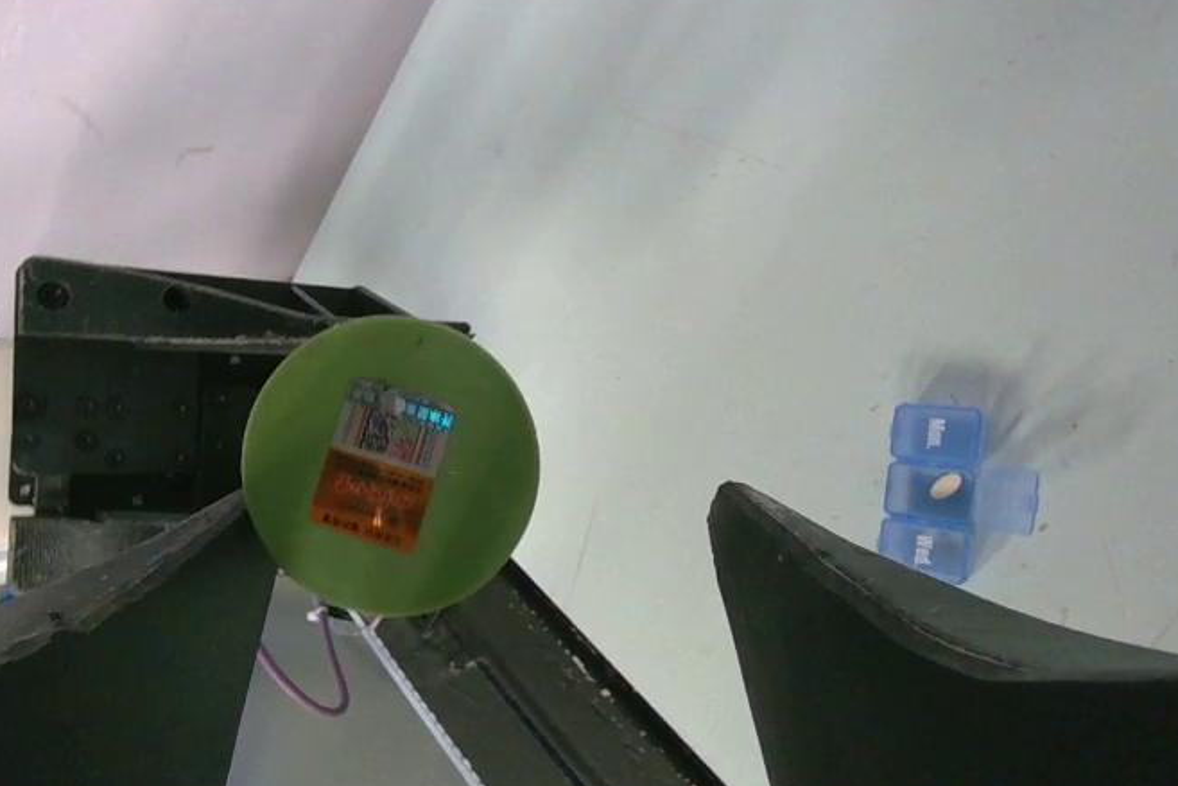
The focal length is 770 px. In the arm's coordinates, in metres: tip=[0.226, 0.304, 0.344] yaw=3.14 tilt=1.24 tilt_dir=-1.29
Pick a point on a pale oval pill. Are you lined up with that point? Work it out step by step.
Pale oval pill: pixel (947, 481)
Going straight down, the gripper lands at: (494, 497)
Offset right in the picture: about 0.029 m
Offset up in the picture: about 0.039 m
Picture right, in the arm's axes = (cos(yaw), sin(yaw)) = (cos(3.14), sin(3.14)) = (-1.000, 0.002)
Picture up, in the arm's axes = (-sin(yaw), cos(yaw)) = (-0.002, -1.000)
Move = offset right * picture right + offset up * picture up = 0.029 * (-1.000, 0.002) + 0.039 * (-0.002, -1.000) = (-0.029, -0.039) m
New position = tip + move = (0.226, 0.304) + (-0.029, -0.039) = (0.197, 0.265) m
Distance to move = sqrt((-0.029)^2 + (-0.039)^2) = 0.049 m
Lined up (within 0.02 m)? 0.049 >= 0.02, so no
